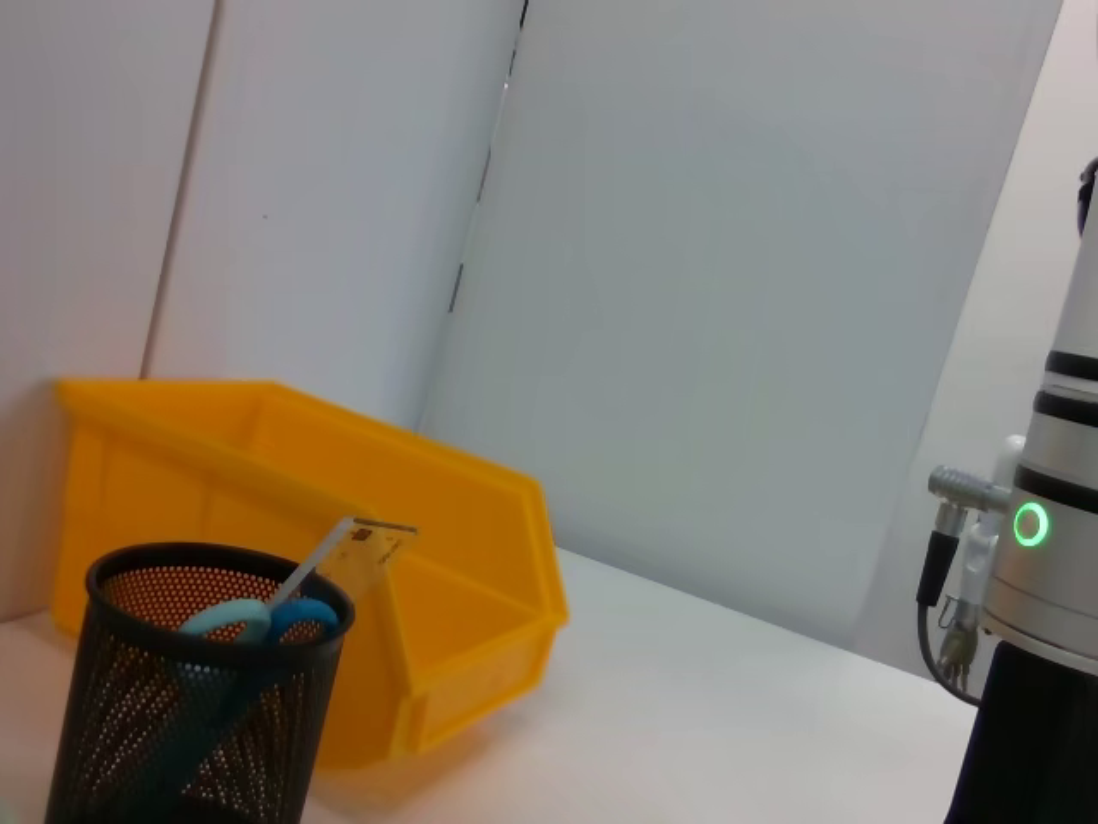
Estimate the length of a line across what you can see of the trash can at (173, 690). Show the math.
Actual span ≈ 7.4 cm
Endpoints: (73, 674), (322, 716)
Apparent span = √((322 − 73)² + (716 − 674)²) = 253 px
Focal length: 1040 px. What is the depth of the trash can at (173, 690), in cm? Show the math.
Distance from the camera = focal length × actual span / apparent span = 1040 × 7.4 / 253 = 30.4 cm
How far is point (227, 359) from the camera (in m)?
0.60
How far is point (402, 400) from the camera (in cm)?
86.9
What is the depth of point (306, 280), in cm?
66.1
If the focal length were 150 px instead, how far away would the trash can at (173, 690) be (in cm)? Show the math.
Distance from the camera = focal length × actual span / apparent span = 150 × 7.4 / 253 = 4.4 cm
